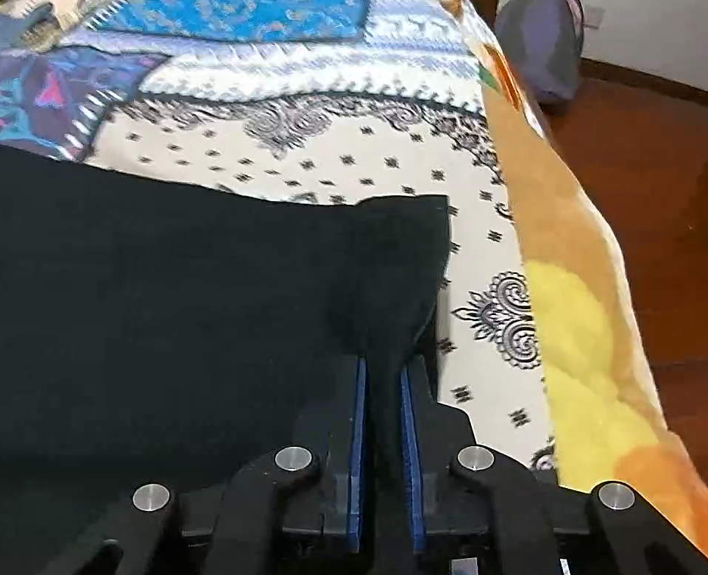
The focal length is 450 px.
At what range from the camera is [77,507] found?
0.356ft

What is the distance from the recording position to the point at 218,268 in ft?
0.55

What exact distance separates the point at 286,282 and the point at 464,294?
0.248 feet

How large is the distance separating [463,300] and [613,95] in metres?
1.65

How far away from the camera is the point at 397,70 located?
282 millimetres

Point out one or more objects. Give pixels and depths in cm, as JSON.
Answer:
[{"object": "wooden floor", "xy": [670, 185], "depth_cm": 108.5}, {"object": "patterned bedspread", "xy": [273, 15], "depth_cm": 35.4}, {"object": "pants", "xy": [96, 310], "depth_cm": 14.7}]

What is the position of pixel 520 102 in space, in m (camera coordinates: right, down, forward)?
(0.155, -0.172, 0.379)

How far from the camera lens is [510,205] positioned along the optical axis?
22.7cm

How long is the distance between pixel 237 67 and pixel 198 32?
0.296 ft

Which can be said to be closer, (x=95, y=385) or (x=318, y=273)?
(x=95, y=385)

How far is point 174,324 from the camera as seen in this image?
149 mm

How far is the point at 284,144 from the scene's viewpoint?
0.24 meters

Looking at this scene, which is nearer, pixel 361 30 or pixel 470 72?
pixel 470 72

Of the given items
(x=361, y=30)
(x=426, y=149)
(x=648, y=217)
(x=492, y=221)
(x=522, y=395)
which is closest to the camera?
(x=522, y=395)

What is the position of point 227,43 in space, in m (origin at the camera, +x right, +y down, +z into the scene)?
(-0.109, -0.201, 0.328)

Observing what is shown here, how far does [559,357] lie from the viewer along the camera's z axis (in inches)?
7.04

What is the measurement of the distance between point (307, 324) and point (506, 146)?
17.9 centimetres

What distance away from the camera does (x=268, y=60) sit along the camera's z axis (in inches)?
12.00
